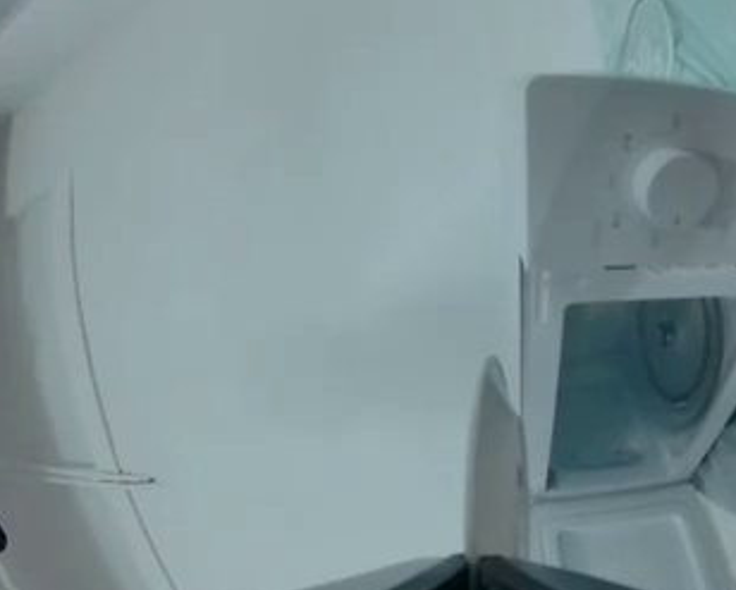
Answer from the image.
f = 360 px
[request] Determine whether the surface at (644, 68) is located at a distance greater than 20 centimeters from the camera. Return a boolean.
[reply] true
[request] Determine whether the surface at (297, 261) is located at a distance greater than 170 centimeters from the camera. Return a boolean.
[reply] false
[request] Determine whether the surface at (464, 134) is located at a distance greater than 40 centimeters from the camera. Return a boolean.
[reply] true
[request] Determine whether the surface at (445, 536) is located at a distance greater than 30 centimeters from the camera. Return a boolean.
[reply] true
[request] Determine whether the surface at (276, 352) is located at a distance greater than 160 centimeters from the camera. Return a boolean.
[reply] false
[request] Determine whether the surface at (316, 295) is located at a distance greater than 37 centimeters from the camera. Return a boolean.
[reply] true
[request] Could you estimate how far the surface at (718, 127) is from the camera?
[reply] 11.3 centimeters
[request] If you measured straight from the surface at (276, 352) to the surface at (644, 68) with a ruler, what would you get?
[reply] 82.8 centimeters
